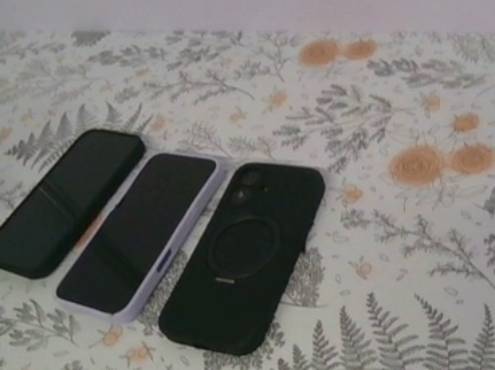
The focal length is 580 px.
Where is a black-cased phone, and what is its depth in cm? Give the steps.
Pixel: (30, 244)
Edges: (8, 271), (125, 133)
Size in pixels = √((125 − 8)² + (271 − 133)²) = 181 px
Physical size ≈ 15.1 cm
Depth = focal length × physical size / size in pixels = 580 × 15.1 / 181 = 48.4 cm
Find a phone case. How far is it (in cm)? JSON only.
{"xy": [216, 318], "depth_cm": 37.4}
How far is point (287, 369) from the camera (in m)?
0.35
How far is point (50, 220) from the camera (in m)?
0.47
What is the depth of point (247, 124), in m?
0.50
